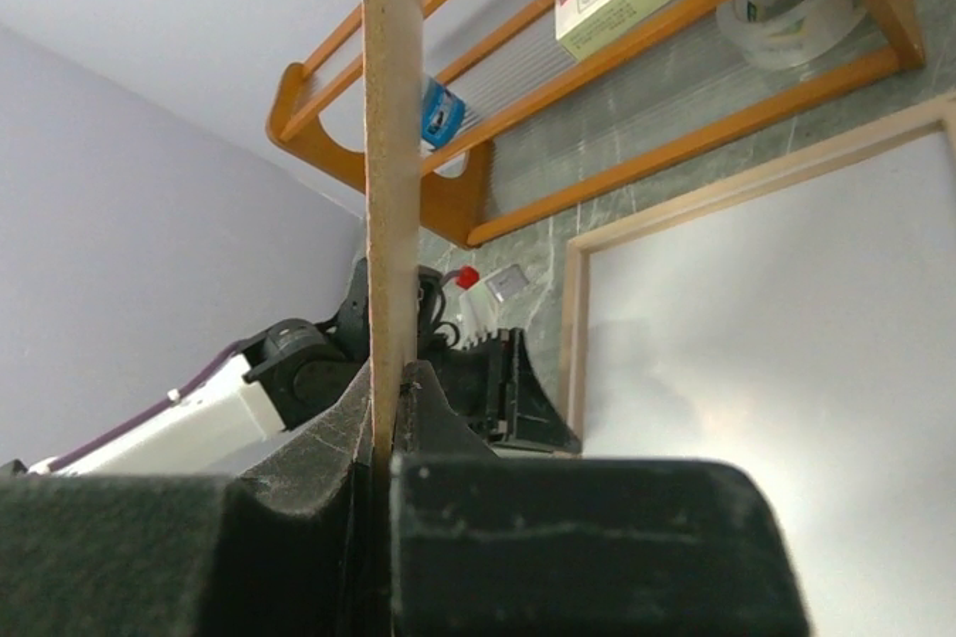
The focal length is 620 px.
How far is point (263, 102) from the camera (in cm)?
91.5
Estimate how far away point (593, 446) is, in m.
0.552
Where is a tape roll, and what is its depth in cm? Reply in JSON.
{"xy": [792, 16], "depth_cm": 48.5}
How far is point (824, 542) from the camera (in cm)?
38.8
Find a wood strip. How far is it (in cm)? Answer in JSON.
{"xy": [875, 65], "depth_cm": 46.2}
